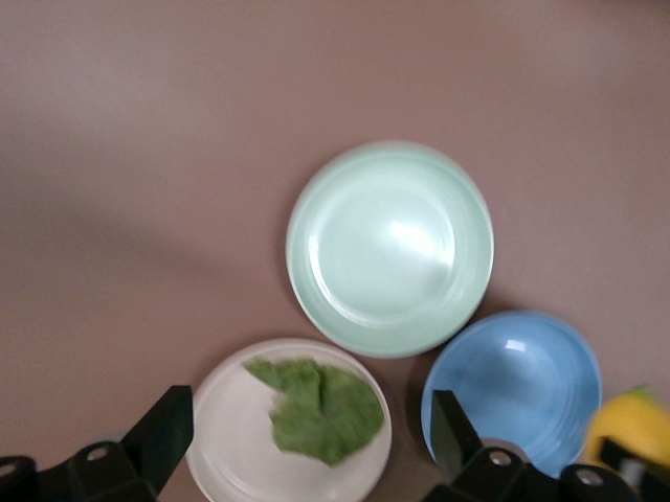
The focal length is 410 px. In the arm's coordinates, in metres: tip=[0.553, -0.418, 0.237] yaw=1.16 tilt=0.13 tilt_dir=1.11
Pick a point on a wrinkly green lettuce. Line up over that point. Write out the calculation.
Wrinkly green lettuce: at (329, 415)
Going straight down, the gripper lands at: (298, 302)
Error right in the picture ≈ 0.027 m
Error up in the picture ≈ -0.118 m
Picture right, in the arm's axes = (cos(yaw), sin(yaw)) = (cos(1.16), sin(1.16)) = (0.399, 0.917)
Picture up, in the arm's axes = (-sin(yaw), cos(yaw)) = (-0.917, 0.399)
Move = error right * picture right + error up * picture up = 0.027 * (0.399, 0.917) + (-0.118) * (-0.917, 0.399) = (0.119, -0.022) m
Goal = tip + move = (0.553, -0.418) + (0.119, -0.022) = (0.672, -0.440) m
Length of the move = sqrt(0.119^2 + (-0.022)^2) = 0.121 m
Lined up already (within 0.02 m)? 0.121 >= 0.02, so no
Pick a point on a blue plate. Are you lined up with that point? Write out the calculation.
Blue plate: at (521, 373)
Going straight down, the gripper lands at: (298, 302)
Error right in the picture ≈ 0.232 m
Error up in the picture ≈ -0.090 m
Picture right, in the arm's axes = (cos(yaw), sin(yaw)) = (cos(1.16), sin(1.16)) = (0.399, 0.917)
Picture up, in the arm's axes = (-sin(yaw), cos(yaw)) = (-0.917, 0.399)
Move = error right * picture right + error up * picture up = 0.232 * (0.399, 0.917) + (-0.090) * (-0.917, 0.399) = (0.175, 0.177) m
Goal = tip + move = (0.553, -0.418) + (0.175, 0.177) = (0.728, -0.241) m
Length of the move = sqrt(0.175^2 + 0.177^2) = 0.249 m
Lined up (within 0.02 m)? 0.249 >= 0.02, so no
